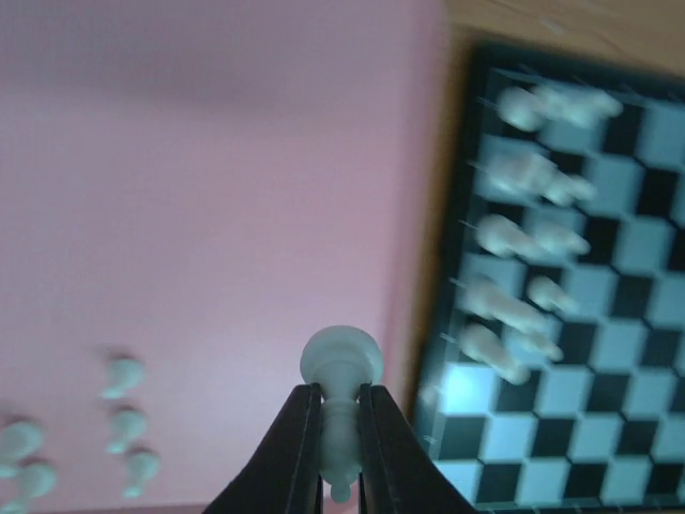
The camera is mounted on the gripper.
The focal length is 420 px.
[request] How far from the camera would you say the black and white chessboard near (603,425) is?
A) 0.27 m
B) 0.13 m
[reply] A) 0.27 m
